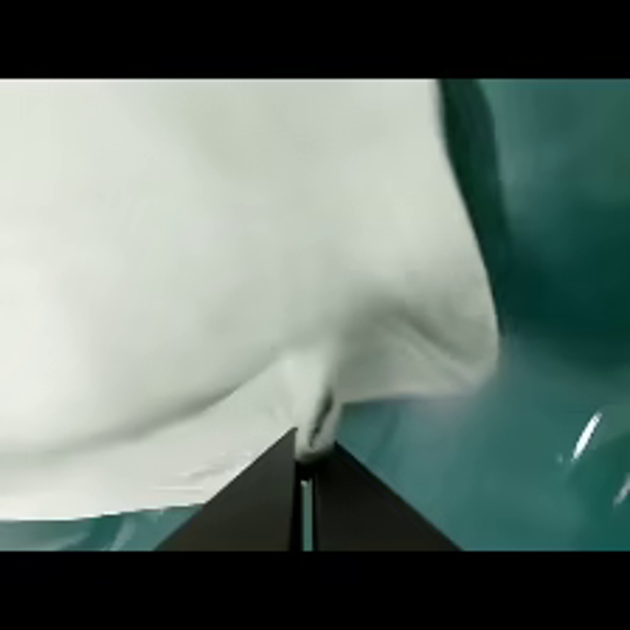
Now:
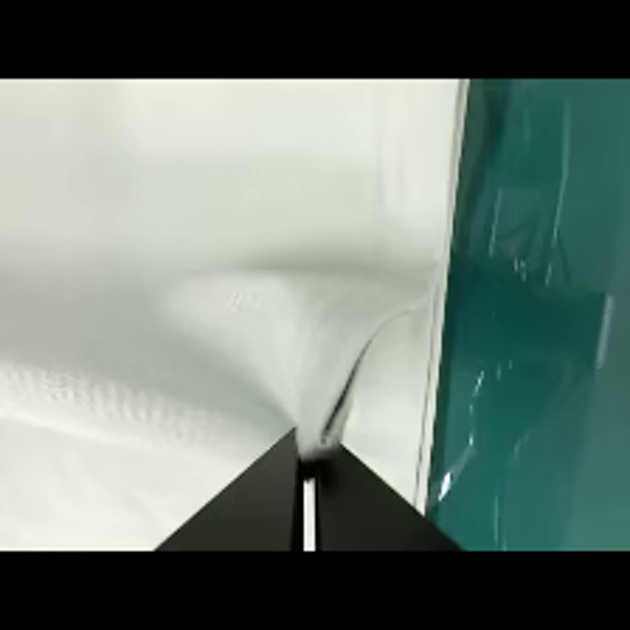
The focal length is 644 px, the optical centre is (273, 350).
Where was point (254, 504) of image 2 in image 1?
on the gripper
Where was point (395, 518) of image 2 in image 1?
on the gripper
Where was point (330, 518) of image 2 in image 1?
on the gripper
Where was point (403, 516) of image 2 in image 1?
on the gripper
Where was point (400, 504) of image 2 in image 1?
on the gripper
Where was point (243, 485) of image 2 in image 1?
on the gripper
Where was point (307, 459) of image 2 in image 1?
on the gripper
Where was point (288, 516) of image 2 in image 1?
on the gripper
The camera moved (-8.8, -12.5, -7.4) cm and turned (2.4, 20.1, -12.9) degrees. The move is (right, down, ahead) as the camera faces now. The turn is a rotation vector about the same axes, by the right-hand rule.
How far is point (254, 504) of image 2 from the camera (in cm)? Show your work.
In image 1: it moves with the camera, so can't triangulate
Estimated depth: about 12.0 cm
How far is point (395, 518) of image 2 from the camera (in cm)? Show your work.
In image 1: it moves with the camera, so can't triangulate
Estimated depth: about 11.5 cm
